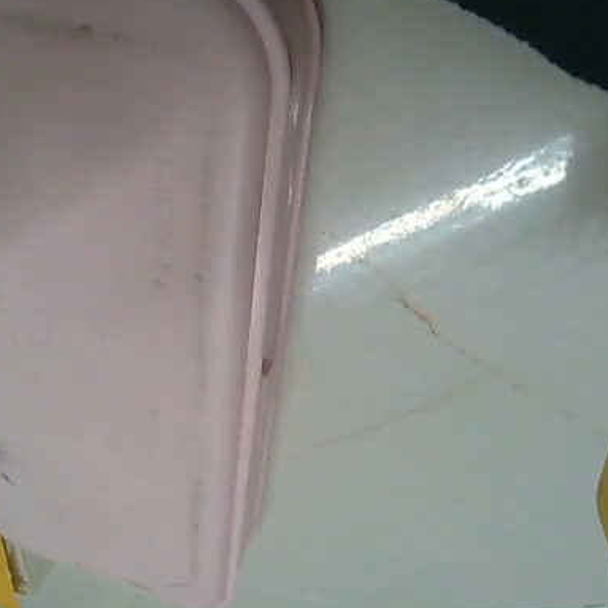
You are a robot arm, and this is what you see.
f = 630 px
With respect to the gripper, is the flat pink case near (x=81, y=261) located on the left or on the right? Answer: left
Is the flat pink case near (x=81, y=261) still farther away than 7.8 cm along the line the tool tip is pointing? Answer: No
